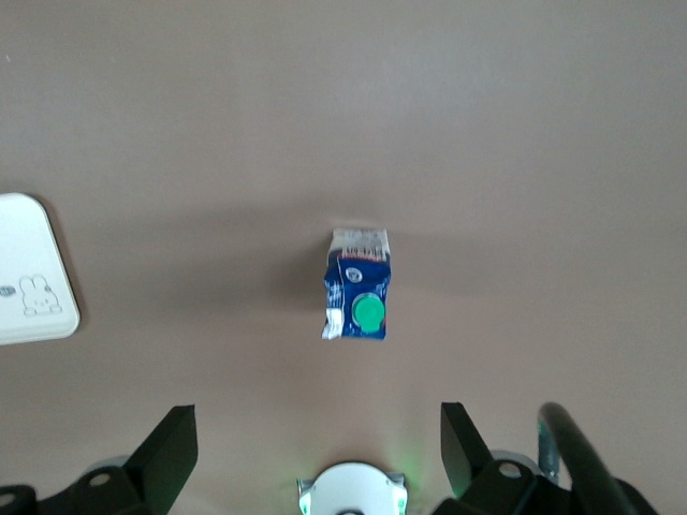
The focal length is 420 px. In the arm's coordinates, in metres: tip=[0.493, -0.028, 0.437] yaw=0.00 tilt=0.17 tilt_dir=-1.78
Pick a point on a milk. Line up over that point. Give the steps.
Milk: at (356, 295)
Spot straight below the gripper: (346, 216)
Gap right in the image ≈ 0.015 m
Gap up in the image ≈ -0.046 m
Image right, in the arm's axes = (cos(yaw), sin(yaw)) = (cos(0.00), sin(0.00)) = (1.000, 0.000)
Image up, in the arm's axes = (-sin(yaw), cos(yaw)) = (0.000, 1.000)
Move = gap right × image right + gap up × image up = 0.015 × (1.000, 0.000) + (-0.046) × (0.000, 1.000) = (0.015, -0.046) m
New position = tip + move = (0.493, -0.028) + (0.015, -0.046) = (0.508, -0.074) m
Distance to move = √(0.015² + (-0.046)²) = 0.048 m
Lined up before the move (within 0.02 m)? 0.048 ≥ 0.02, so no
